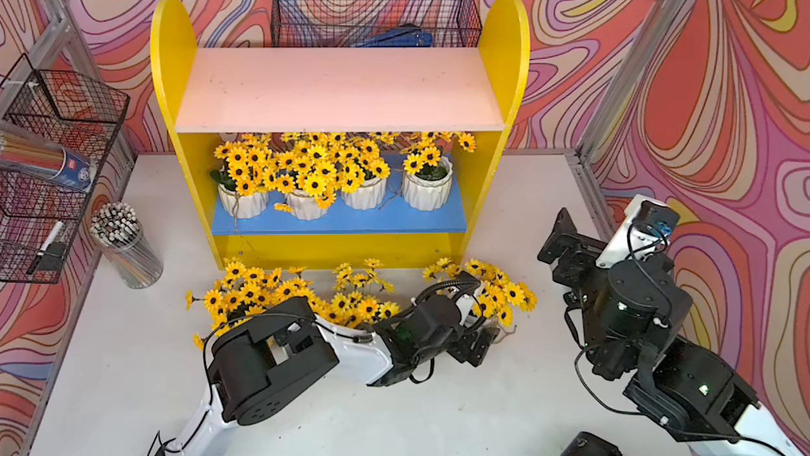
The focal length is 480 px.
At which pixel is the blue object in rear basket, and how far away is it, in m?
(408, 36), 0.904 m
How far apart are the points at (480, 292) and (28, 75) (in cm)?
84.7
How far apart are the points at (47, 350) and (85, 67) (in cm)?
58.2
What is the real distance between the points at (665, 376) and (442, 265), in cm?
45.9
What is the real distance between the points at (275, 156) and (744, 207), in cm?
78.2
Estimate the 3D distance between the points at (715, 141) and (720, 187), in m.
0.082
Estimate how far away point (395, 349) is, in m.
0.721
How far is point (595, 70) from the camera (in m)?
1.087
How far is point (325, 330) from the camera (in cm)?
55.6
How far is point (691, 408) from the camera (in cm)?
43.5
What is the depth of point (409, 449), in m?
0.795
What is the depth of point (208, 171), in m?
0.852
